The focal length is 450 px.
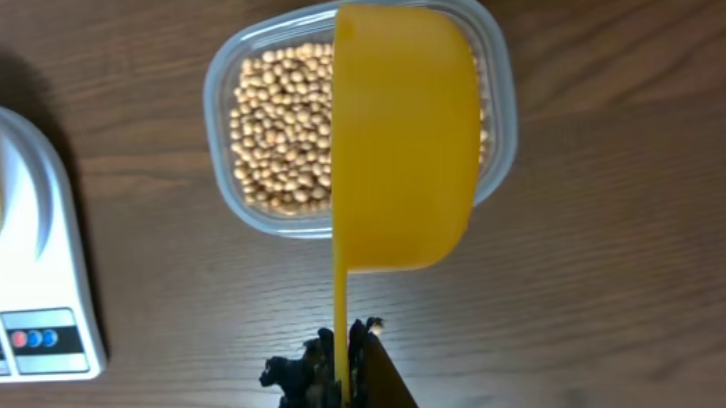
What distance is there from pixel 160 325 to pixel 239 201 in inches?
6.27

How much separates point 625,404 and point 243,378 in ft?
0.866

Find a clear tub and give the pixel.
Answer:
(497, 129)

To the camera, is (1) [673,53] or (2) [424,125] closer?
(2) [424,125]

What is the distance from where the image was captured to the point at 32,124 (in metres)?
0.319

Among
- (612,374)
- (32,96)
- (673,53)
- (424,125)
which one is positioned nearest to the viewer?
(424,125)

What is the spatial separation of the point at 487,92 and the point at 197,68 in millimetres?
201

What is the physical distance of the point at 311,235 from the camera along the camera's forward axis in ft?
0.809

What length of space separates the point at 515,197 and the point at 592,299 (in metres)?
0.082

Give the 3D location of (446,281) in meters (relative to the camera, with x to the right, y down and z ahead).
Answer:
(0.056, 0.052, 0.310)

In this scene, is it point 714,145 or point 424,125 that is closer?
point 424,125

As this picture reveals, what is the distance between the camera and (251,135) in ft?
0.824

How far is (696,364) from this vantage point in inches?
11.74

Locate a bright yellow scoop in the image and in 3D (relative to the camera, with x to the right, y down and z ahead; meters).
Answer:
(403,133), at (0.007, -0.013, 0.086)

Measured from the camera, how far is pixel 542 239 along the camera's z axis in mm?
300

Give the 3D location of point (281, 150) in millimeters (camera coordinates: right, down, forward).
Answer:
(-47, -31, 256)

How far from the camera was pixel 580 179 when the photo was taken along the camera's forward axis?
294 mm

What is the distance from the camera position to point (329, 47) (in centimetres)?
25.2

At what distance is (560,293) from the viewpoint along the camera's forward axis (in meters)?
0.302
